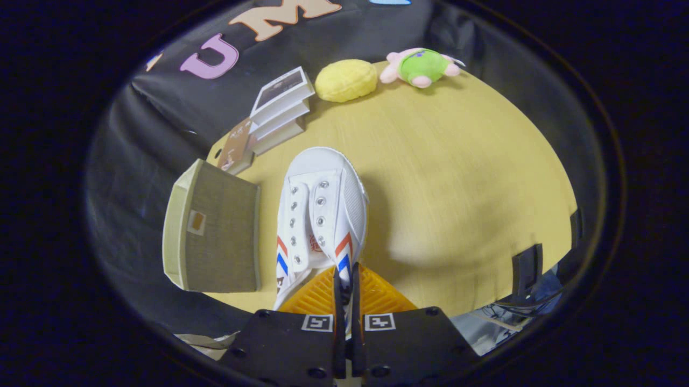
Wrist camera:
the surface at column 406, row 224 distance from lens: 23.8 centimeters
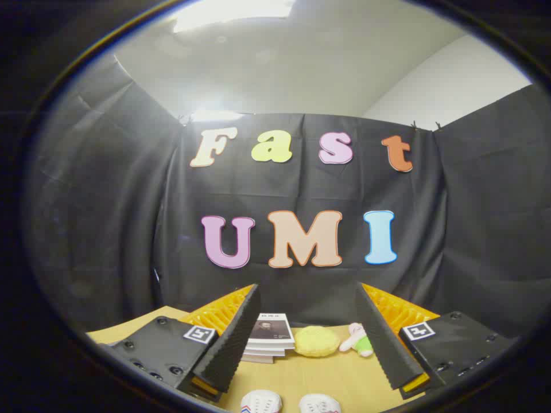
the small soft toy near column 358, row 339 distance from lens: 43.0 centimeters
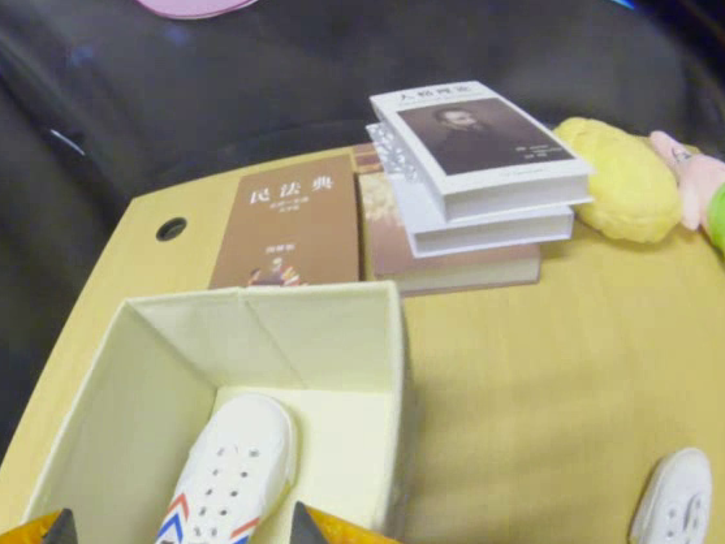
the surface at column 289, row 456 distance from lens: 28.5 centimeters
